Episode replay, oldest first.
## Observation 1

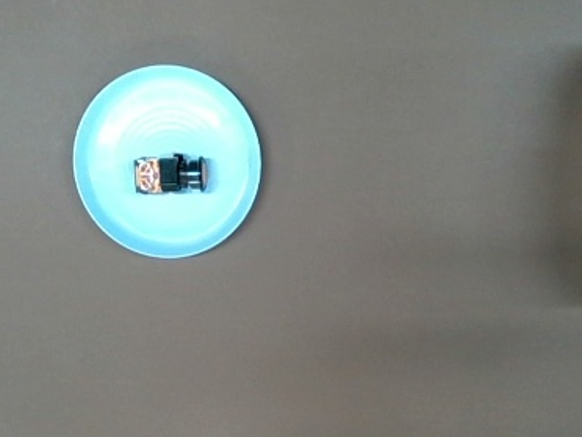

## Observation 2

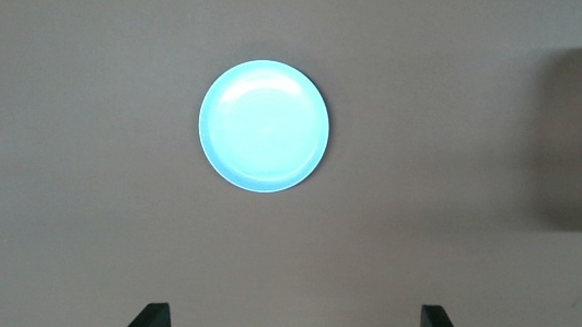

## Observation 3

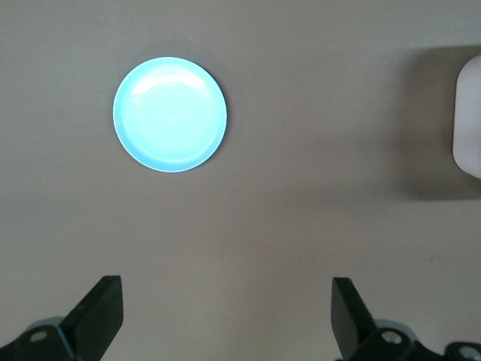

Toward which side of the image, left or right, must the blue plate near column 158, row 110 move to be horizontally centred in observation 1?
Right
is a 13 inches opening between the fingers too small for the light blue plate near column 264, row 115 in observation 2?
No
